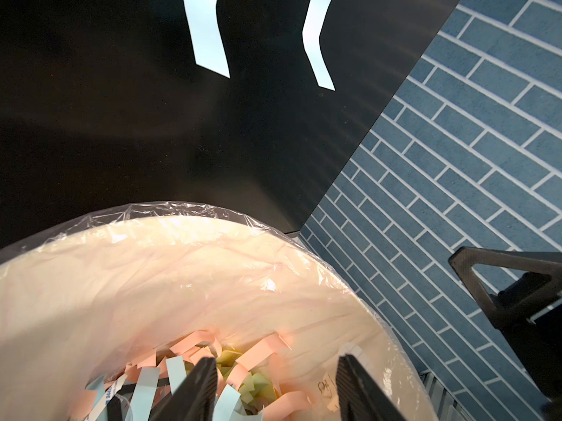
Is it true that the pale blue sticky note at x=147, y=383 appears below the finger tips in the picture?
yes
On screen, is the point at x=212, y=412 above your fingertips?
no
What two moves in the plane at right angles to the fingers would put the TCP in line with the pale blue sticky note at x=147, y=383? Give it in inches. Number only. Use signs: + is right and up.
[-5.2, -6.0]
